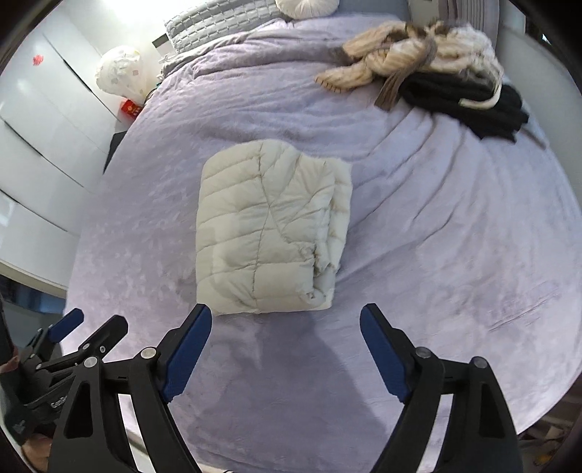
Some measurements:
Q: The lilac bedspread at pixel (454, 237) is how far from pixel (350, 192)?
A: 18.5cm
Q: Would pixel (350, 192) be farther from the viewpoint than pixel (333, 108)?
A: no
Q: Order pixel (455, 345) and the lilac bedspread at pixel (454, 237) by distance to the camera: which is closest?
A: pixel (455, 345)
